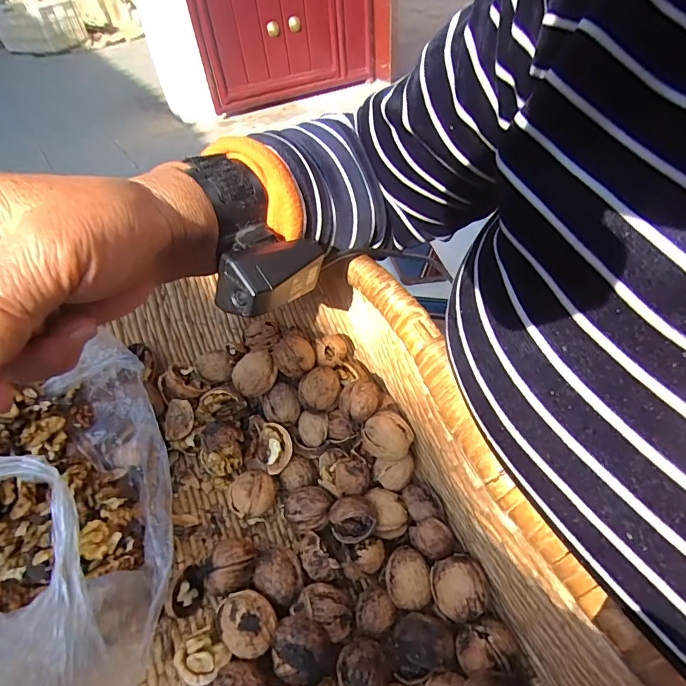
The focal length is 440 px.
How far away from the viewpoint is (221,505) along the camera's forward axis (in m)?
0.32

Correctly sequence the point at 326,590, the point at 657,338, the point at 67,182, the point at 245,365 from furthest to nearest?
the point at 245,365
the point at 326,590
the point at 67,182
the point at 657,338

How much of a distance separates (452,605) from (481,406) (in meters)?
0.13

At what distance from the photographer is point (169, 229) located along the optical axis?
8.08 inches

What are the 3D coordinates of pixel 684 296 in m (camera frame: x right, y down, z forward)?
(0.105, -0.014, 0.134)

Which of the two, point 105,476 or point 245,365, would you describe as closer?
point 105,476

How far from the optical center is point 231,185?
23.6cm

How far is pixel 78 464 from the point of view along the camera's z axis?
0.912ft

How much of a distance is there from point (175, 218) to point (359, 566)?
0.23m

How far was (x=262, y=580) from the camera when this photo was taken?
27.0cm

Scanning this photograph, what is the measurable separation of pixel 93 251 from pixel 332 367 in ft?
0.69

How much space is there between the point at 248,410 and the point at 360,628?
17.4 cm

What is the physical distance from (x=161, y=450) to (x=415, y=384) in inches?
6.62

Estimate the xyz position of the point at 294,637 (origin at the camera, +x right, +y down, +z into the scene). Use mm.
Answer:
(-27, 160, 237)

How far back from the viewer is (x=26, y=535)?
254 mm

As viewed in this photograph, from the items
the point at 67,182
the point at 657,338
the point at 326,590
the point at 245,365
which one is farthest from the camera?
the point at 245,365

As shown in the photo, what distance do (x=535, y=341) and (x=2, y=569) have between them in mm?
304

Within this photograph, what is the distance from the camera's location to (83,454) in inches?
11.47

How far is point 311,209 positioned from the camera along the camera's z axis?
10.72 inches

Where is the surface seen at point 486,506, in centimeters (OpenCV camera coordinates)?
(7.6, 8.6, 23.0)

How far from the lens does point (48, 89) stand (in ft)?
1.34

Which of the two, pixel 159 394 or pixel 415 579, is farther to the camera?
pixel 159 394

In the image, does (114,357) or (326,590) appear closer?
(326,590)
